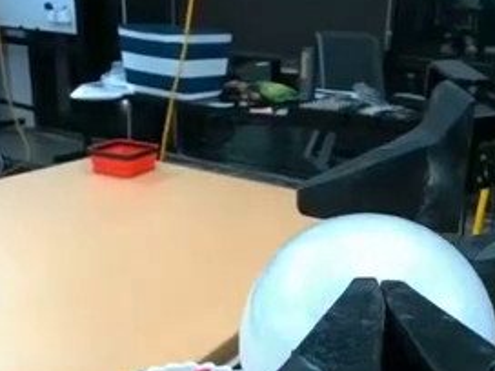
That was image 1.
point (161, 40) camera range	2127 mm
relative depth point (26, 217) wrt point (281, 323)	883 mm
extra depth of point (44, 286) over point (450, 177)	545 mm
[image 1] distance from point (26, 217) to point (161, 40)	1259 mm
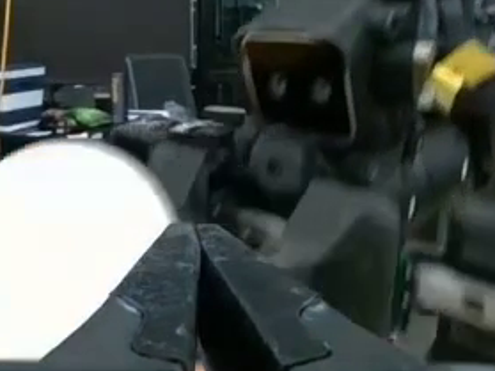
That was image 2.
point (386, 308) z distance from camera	189 mm
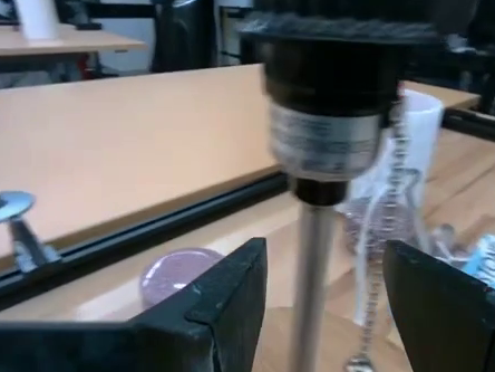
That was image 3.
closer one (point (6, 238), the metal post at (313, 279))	the metal post at (313, 279)
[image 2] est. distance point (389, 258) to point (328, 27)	78 mm
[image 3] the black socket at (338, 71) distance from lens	77 mm
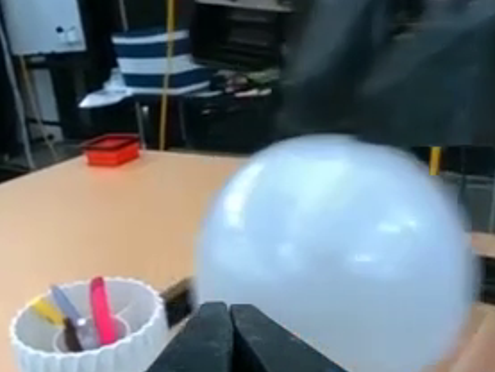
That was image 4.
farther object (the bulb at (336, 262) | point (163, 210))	point (163, 210)
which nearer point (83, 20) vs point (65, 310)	point (65, 310)
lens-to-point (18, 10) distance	3563 mm
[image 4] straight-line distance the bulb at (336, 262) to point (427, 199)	24 mm
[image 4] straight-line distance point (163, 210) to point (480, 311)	551 mm
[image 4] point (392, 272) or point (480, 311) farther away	point (480, 311)
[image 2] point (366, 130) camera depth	217 mm
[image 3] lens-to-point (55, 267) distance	285 mm
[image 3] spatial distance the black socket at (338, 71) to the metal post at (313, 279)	73 mm
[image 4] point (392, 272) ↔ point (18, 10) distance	3911 mm
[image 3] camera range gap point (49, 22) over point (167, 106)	1107 mm
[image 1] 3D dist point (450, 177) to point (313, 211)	55 mm
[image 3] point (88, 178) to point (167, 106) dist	334 mm
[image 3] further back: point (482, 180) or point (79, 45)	point (79, 45)
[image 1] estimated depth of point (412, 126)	1973 mm
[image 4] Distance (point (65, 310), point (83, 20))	3355 mm
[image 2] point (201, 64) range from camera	3169 mm
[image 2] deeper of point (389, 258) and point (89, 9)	point (89, 9)
